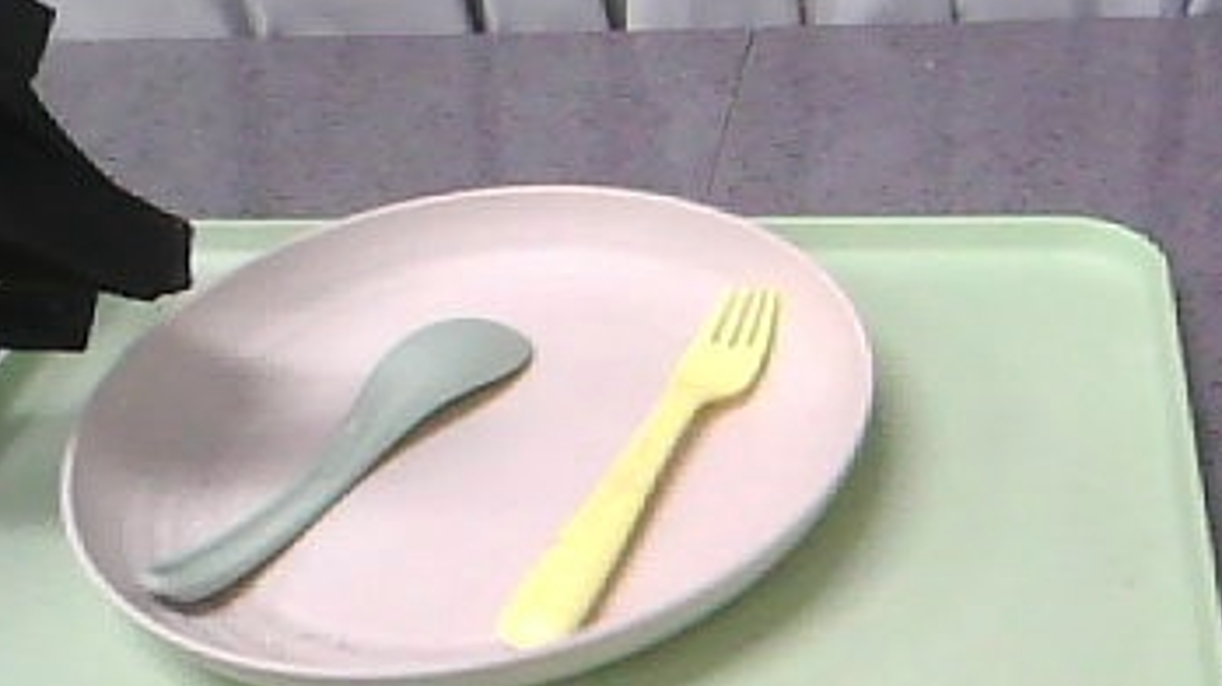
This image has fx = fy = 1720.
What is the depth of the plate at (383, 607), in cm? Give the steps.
Physical size ≈ 22.0 cm
Opposite edges: (73, 542), (868, 344)
Apparent size = √((868 − 73)² + (542 − 344)²) = 819 px
Distance from the camera = focal length × physical size / apparent size = 1720 × 22.0 / 819 = 46.2 cm
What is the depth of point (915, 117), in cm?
70.0
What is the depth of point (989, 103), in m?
0.704
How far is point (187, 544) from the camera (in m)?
0.484
